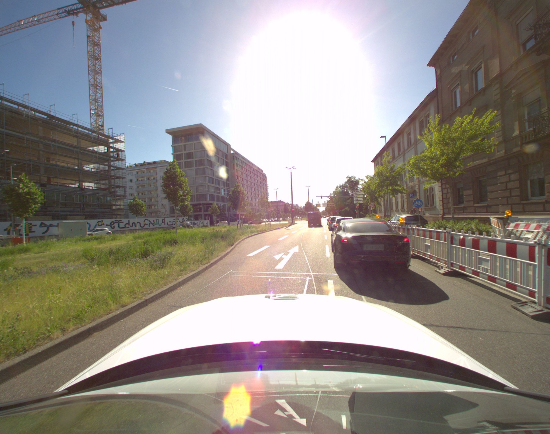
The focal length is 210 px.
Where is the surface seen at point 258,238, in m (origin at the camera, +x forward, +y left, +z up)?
(15.34, 1.48, -1.65)

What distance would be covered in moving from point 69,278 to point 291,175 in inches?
1678

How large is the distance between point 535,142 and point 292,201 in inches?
1451

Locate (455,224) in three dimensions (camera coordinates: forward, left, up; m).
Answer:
(11.11, -9.53, -0.46)

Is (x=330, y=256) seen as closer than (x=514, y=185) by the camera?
Yes

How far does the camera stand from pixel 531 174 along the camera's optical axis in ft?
35.3

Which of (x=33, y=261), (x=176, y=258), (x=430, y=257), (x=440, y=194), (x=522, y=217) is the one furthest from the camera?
(x=440, y=194)

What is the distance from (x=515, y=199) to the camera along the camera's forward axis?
11.5m

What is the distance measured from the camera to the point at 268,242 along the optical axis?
12534 mm

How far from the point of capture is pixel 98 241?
20453mm

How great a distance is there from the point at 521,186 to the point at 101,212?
58689mm

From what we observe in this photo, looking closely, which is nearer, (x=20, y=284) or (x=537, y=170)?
(x=20, y=284)

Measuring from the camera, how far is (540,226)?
7840 mm

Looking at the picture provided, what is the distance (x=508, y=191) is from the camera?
12.0 metres

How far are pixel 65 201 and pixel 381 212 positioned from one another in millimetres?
57618

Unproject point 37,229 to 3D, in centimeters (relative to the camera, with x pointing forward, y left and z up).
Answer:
(2753, 3231, -185)

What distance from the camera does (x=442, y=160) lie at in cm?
1079

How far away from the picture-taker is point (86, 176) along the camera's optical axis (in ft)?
136

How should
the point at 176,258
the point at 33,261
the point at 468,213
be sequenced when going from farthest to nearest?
the point at 468,213 → the point at 33,261 → the point at 176,258

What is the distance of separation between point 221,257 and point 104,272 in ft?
10.8

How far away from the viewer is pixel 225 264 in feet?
22.8

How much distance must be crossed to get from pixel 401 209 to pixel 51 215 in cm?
5576
